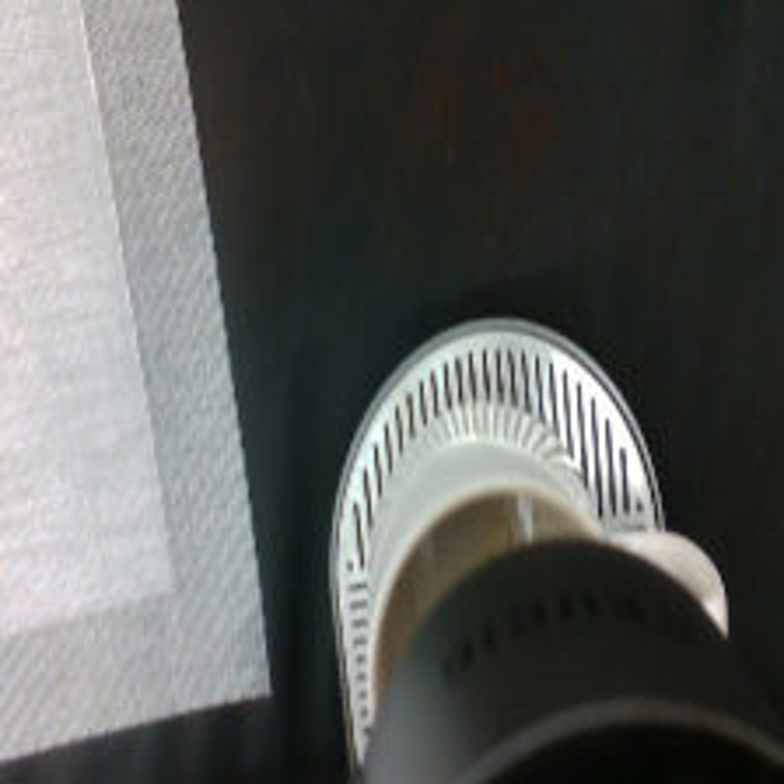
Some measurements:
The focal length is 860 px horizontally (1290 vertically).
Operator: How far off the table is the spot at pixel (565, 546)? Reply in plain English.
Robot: It's 8.2 in up.
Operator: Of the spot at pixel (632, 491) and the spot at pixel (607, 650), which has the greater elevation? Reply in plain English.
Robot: The spot at pixel (607, 650) is higher.
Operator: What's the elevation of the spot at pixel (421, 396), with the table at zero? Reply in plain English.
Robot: It's 0.9 in up.
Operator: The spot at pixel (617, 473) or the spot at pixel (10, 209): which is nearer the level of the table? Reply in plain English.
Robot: It's the spot at pixel (10, 209).
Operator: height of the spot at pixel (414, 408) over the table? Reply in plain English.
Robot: Its height is 0.9 in.
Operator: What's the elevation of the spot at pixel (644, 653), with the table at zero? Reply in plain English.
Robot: It's 9.8 in up.
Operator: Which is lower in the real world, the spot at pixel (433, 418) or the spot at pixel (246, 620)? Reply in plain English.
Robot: The spot at pixel (246, 620) is lower.
